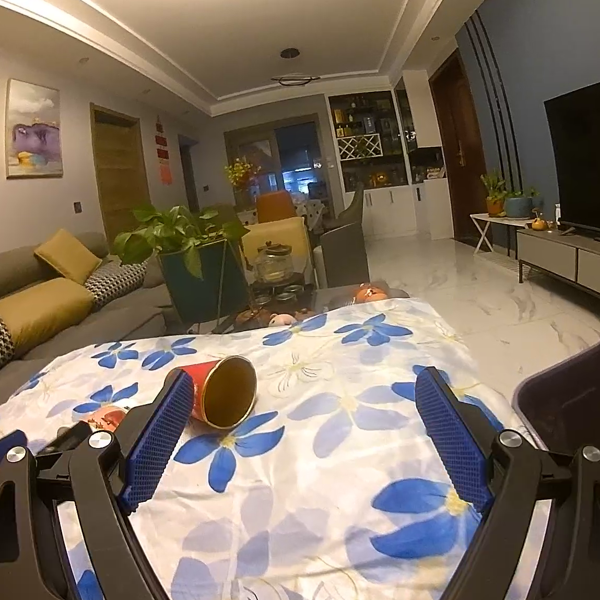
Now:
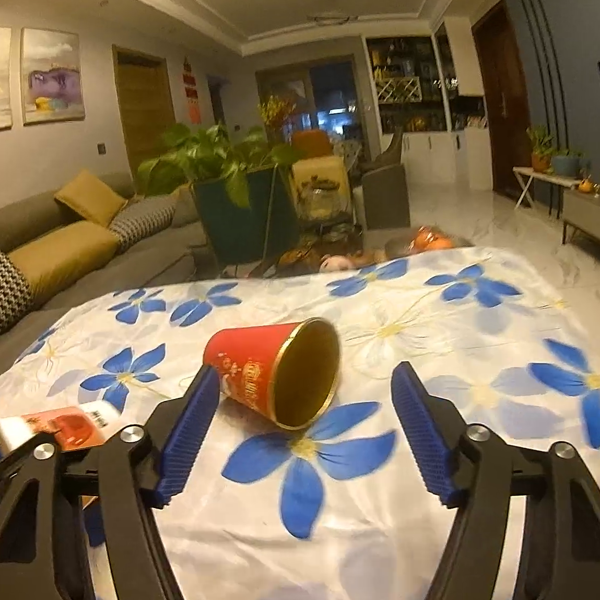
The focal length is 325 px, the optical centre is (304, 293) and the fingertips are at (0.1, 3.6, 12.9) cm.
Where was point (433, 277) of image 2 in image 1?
[343, 326]
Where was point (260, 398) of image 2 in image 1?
[197, 406]
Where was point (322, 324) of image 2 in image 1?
[240, 360]
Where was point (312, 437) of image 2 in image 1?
[233, 435]
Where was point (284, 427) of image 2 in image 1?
[215, 426]
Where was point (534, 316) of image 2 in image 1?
[415, 349]
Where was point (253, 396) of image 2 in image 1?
[193, 405]
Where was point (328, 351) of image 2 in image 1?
[246, 379]
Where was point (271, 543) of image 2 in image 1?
[201, 496]
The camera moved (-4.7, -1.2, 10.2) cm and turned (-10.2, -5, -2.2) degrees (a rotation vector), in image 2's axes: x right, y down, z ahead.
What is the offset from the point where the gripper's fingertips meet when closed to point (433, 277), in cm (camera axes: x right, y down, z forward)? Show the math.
Same point in image 1: (343, 326)
Lens distortion: too large to triangulate
Estimated depth ≈ 32.7 cm
Right of the camera ≈ 13.7 cm
Down from the camera ≈ -1.7 cm
Offset = (right, down, depth) − fingertips = (13.7, -1.7, 32.7) − (0.1, 3.6, 12.9) = (13.6, -5.3, 19.8) cm
Would the fingertips close on that exact spot? no
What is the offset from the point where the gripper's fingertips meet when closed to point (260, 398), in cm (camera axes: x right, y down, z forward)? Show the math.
Same point in image 1: (197, 406)
Lens distortion: too large to triangulate
Estimated depth ≈ 17.0 cm
Right of the camera ≈ -2.4 cm
Down from the camera ≈ 5.8 cm
Offset = (right, down, depth) − fingertips = (-2.4, 5.8, 17.0) − (0.1, 3.6, 12.9) = (-2.5, 2.2, 4.1) cm
Would the fingertips close on that exact spot? no
